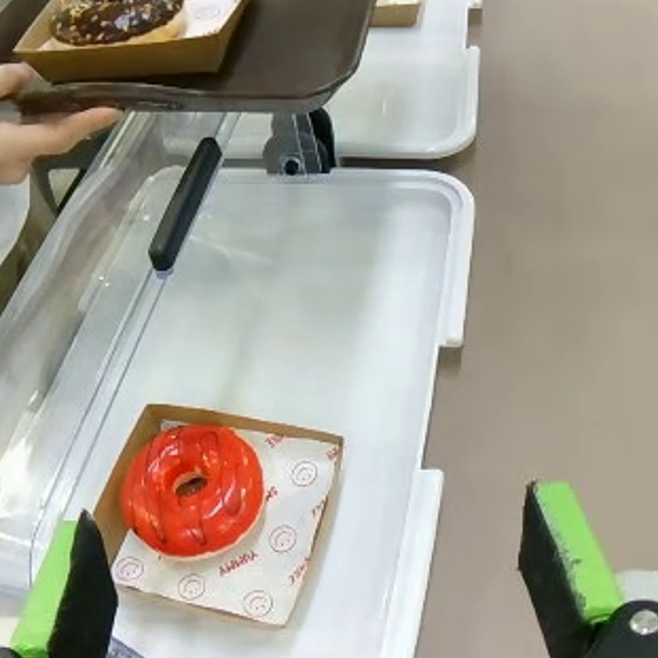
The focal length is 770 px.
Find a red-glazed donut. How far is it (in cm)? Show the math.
Location: (193, 491)
Edges: (123, 490), (263, 490)
Span in the image = 263 - 123 = 140 px
Actual span ~ 8.9 cm
Distance from the camera = focal length * actual span / span in the image = 770 * 8.9 / 140 = 49.0 cm
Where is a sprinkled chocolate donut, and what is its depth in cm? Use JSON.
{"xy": [113, 9], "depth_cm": 51.1}
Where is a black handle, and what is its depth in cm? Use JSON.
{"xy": [185, 206], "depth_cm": 39.8}
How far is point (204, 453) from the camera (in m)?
0.484
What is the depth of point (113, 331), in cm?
60.3
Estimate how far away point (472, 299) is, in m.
0.569
